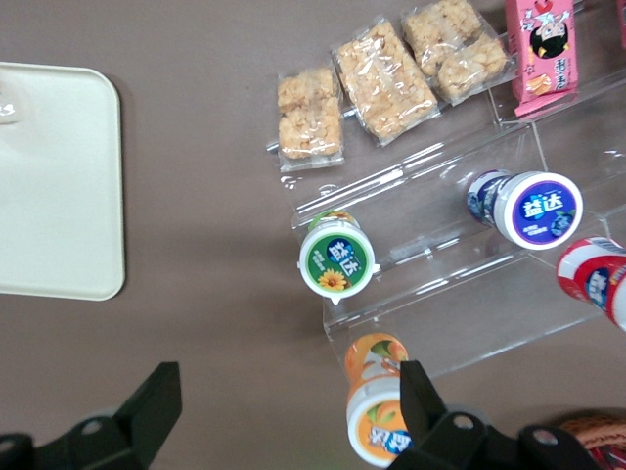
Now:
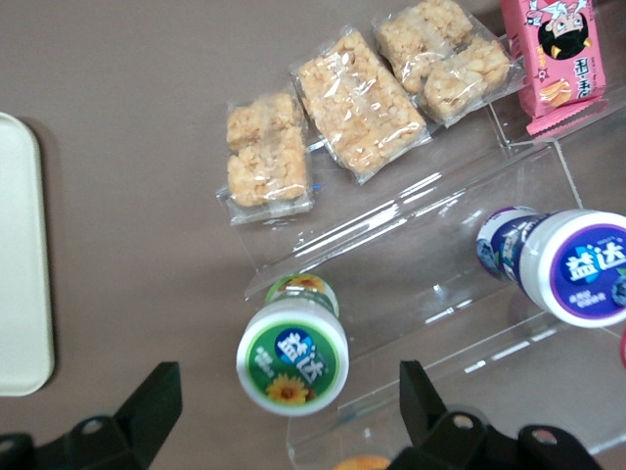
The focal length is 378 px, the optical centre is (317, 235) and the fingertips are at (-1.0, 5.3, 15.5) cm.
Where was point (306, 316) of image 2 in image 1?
[348, 230]
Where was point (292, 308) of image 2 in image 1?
[338, 226]
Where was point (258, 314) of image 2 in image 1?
[313, 230]
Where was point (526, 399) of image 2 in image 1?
[490, 301]
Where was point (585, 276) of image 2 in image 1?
[535, 215]
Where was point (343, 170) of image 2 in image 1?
[368, 135]
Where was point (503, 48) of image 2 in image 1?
[502, 45]
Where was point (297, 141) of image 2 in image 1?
[336, 109]
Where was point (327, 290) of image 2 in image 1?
[355, 222]
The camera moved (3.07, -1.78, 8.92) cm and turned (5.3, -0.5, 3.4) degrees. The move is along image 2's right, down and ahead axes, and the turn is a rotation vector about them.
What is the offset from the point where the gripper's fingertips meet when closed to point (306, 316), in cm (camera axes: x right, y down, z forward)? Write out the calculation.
Same point in image 1: (348, 230)
Lens distortion: small
Corrected for the turn = (348, 230) rotated by (-5.3, 0.5, -3.4) degrees = (352, 263)
Shift in y = 263 - 316 = -53 px
Pixels from centre = 263 - 235 = 28 px
Depth = (focal length * move down - pixels from centre * move ahead) / shift = (378 * (-1.78) - 28 * 8.92) / (-53) = (-672.84 - 249.76) / (-53) = -922.6 / (-53) = 17.4 cm
Right of the camera = (x - centre x) * depth / focal length = (306 - 317) * 17.4 / 378 = -0.5 cm
Down from the camera = (y - centre y) * depth / focal length = (316 - 235) * 17.4 / 378 = 3.7 cm
Offset = (right, down, depth) - fingertips = (-0.5, 3.7, 17.4) - (-1.0, 5.3, 15.5) = (0.5, -1.6, 1.9) cm
Would closing now pinch that exact spot? no
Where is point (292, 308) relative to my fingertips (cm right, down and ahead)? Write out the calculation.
Same point in image 1: (338, 226)
Lens distortion: small
Corrected for the turn = (338, 226) rotated by (-5.3, 0.5, -3.4) degrees = (342, 260)
Shift in x = 342 - 292 = 50 px
Pixels from centre = 342 - 317 = 25 px
Depth = (focal length * move right - pixels from centre * move ahead) / shift = (378 * 3.07 - 25 * 8.92) / 50 = (1160.46 - 223) / 50 = 937.46 / 50 = 18.7 cm
Right of the camera = (x - centre x) * depth / focal length = (292 - 317) * 18.7 / 378 = -1.2 cm
Down from the camera = (y - centre y) * depth / focal length = (308 - 235) * 18.7 / 378 = 3.6 cm
Offset = (right, down, depth) - fingertips = (-1.2, 3.6, 18.7) - (-1.0, 5.3, 15.5) = (-0.2, -1.7, 3.2) cm
Would closing now pinch that exact spot? no
